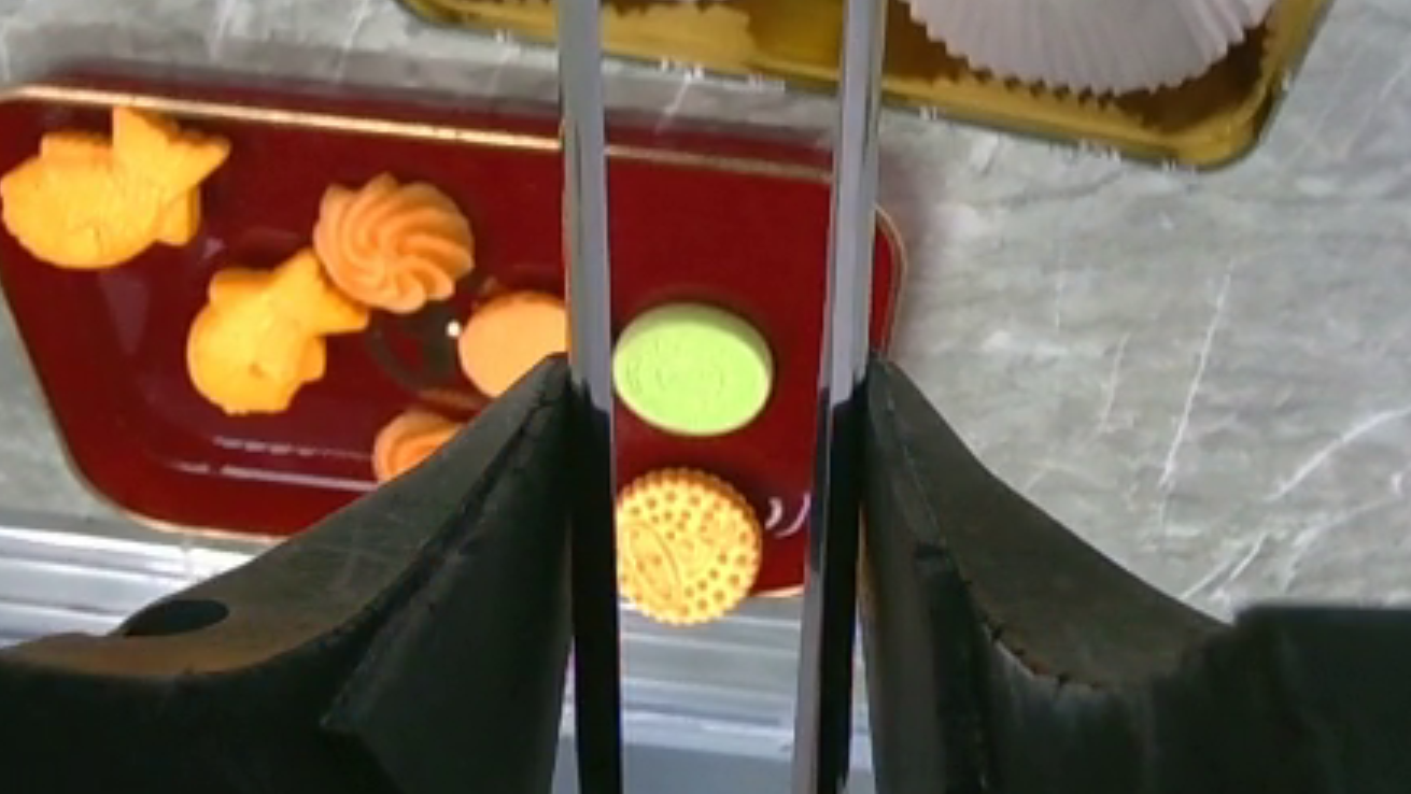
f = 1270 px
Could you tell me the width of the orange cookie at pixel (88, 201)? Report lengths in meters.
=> roughly 0.031 m
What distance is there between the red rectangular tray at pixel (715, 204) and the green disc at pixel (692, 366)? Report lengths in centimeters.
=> It's about 5.1 cm.
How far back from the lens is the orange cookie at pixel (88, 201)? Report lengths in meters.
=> About 0.320 m.
